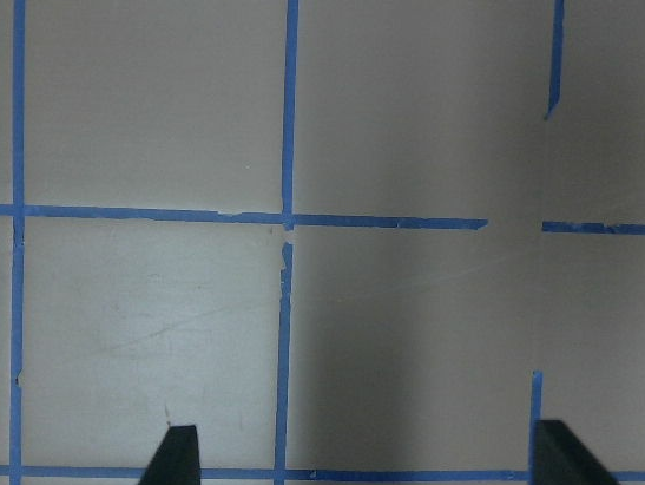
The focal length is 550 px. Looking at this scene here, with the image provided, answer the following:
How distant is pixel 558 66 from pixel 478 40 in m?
0.079

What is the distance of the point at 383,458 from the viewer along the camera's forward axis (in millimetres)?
520

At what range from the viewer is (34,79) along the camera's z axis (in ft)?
1.569

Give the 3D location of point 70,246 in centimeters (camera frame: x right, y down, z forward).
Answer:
(-22.7, 0.3, 49.0)

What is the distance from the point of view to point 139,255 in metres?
0.494

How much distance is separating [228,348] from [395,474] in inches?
7.87

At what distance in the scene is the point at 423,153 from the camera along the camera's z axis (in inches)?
19.75

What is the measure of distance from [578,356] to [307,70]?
0.372 metres

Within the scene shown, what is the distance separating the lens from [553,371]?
52.3 centimetres

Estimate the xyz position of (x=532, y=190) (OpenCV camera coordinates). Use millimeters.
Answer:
(196, -49, 510)

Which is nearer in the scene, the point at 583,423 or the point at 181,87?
the point at 181,87

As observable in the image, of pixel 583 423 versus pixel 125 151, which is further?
pixel 583 423

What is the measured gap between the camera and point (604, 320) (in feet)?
1.714

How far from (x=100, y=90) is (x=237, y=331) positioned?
248mm

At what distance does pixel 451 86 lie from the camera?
49.9cm

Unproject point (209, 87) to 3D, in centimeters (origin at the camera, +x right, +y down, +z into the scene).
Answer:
(-10.1, -13.8, 48.7)

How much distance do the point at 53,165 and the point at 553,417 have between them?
0.520m

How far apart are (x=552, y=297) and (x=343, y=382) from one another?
21.3 cm

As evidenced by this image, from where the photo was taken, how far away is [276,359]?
0.508m

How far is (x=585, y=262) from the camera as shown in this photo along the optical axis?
0.517m
